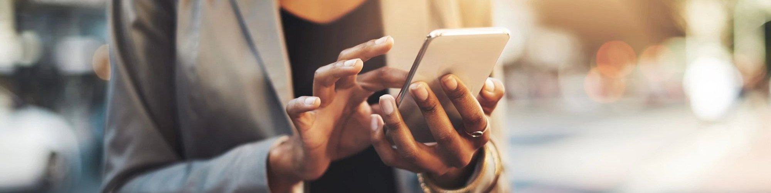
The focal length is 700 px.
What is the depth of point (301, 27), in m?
0.86
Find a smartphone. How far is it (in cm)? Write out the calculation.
Pixel: (455, 61)
Opposite edges: (404, 119), (493, 27)
Size in the image = √((493 - 404)² + (119 - 27)²) = 128 px
Real size ≈ 10.8 cm
Distance from the camera = focal length × real size / size in the image = 700 × 10.8 / 128 = 59.1 cm
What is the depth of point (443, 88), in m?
0.60
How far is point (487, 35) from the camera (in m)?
0.57
